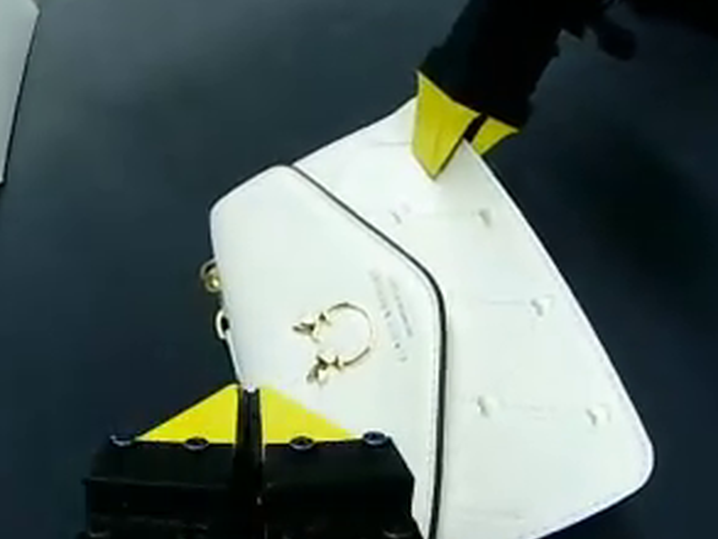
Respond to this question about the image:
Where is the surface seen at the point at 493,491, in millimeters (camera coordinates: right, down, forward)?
(49, 75, 162)

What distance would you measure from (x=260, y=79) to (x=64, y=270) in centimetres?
21.0

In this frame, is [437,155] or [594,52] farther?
[594,52]

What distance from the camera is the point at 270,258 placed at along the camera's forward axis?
0.230 meters

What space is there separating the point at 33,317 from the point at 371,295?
0.260 m

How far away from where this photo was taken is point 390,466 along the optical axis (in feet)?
0.283

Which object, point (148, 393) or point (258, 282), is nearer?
point (258, 282)

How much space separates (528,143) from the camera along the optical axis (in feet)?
0.976

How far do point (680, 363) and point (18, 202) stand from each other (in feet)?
1.635

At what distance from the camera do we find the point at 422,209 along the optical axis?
222mm

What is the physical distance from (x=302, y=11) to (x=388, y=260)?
304 mm

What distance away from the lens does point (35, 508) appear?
246 millimetres

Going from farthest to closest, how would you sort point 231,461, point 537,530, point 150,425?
point 150,425
point 537,530
point 231,461

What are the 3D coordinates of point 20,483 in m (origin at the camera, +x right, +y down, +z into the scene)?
(-0.201, 0.144, 0.256)

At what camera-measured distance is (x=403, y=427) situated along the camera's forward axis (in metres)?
0.179

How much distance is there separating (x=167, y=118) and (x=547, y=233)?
0.298 m

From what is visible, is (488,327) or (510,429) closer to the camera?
(510,429)

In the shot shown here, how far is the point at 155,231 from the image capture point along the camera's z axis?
0.329 meters

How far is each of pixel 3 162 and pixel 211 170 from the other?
0.253 m

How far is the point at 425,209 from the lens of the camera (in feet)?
0.729

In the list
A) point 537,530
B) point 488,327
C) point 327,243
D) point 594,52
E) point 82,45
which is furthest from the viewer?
point 82,45

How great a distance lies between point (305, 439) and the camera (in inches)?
3.79

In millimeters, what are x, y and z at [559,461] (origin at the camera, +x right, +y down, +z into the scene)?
(71, 66, 160)
